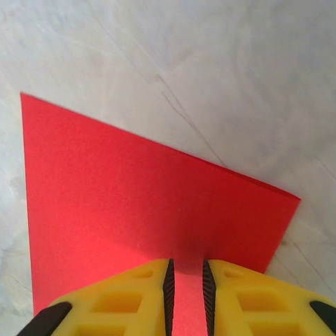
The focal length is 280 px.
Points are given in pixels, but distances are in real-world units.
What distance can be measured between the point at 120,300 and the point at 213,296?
0.024 metres

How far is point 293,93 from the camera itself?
0.062m

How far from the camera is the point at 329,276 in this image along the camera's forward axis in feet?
0.245

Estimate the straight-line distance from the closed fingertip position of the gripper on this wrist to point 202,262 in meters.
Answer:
0.006

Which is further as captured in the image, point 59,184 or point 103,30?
point 59,184

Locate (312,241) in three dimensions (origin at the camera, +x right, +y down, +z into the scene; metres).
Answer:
(0.040, 0.020, 0.073)

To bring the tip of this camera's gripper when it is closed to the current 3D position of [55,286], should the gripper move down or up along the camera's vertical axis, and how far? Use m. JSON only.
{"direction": "down", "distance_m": 0.022}

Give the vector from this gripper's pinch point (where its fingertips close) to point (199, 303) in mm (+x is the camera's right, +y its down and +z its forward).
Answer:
(5, 14, 7)

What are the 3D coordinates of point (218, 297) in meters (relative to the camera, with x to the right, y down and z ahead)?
(0.012, 0.030, 0.064)

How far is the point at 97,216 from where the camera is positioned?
105mm

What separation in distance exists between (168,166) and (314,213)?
4.3cm

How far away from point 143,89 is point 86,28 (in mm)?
23

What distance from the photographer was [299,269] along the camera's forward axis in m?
0.078

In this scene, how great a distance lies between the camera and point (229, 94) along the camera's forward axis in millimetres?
68

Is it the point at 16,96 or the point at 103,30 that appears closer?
the point at 103,30

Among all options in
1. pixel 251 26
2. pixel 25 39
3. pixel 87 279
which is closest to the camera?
pixel 251 26

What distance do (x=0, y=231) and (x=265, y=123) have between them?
13.2cm

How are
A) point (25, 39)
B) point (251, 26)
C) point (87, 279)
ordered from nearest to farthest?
point (251, 26), point (25, 39), point (87, 279)

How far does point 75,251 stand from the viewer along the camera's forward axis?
118 mm

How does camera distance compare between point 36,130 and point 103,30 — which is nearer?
point 103,30

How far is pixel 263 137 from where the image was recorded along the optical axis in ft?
0.225

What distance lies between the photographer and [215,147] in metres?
0.075

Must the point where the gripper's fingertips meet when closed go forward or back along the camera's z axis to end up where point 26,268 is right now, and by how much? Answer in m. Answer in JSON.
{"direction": "forward", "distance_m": 0.047}

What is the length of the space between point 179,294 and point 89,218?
4.4cm

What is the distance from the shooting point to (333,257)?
7.2 centimetres

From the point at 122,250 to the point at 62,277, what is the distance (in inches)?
1.73

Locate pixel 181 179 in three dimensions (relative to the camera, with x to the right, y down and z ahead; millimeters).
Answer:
(4, 3, 83)
